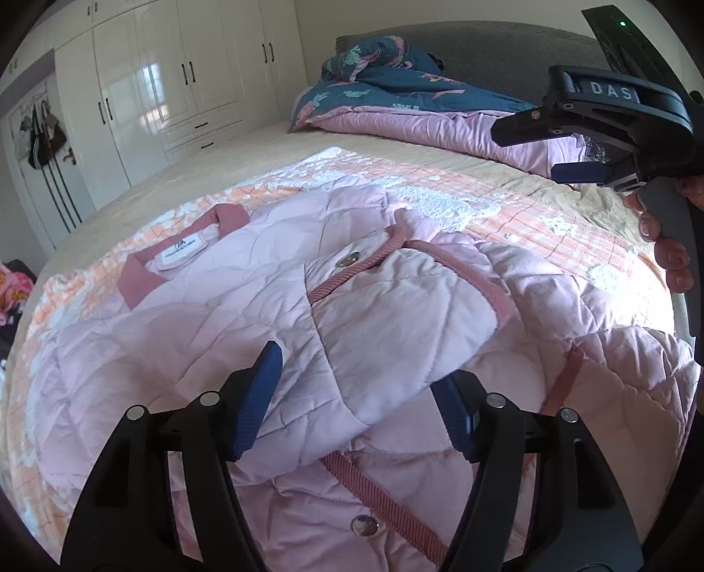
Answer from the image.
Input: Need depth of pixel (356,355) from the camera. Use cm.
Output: approx. 12.1 cm
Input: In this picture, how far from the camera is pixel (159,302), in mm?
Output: approx. 225 mm
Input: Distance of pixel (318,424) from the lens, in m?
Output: approx. 0.105 m
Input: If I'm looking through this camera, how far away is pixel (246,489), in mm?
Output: approx. 124 mm
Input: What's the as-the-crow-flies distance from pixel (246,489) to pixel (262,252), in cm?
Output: approx. 22.2 cm
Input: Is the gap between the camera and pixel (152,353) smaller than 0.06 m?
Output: no
